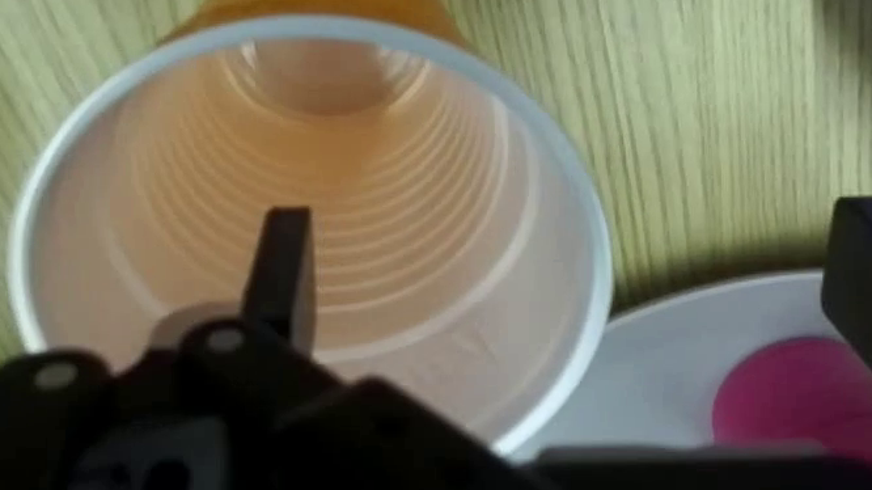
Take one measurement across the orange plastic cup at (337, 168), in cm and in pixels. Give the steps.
Actual size ≈ 7.8 cm
Edges: (73, 112), (605, 225)
Size in the image = √((605 - 73)² + (225 - 112)²) = 544 px
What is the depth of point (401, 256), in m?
0.211
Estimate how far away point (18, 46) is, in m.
0.253
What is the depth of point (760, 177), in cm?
28.1
